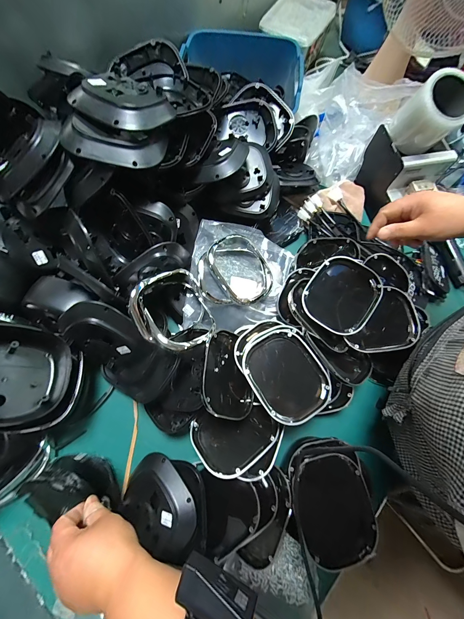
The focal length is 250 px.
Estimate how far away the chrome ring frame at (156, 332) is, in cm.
43.4
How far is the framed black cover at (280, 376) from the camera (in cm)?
41.5
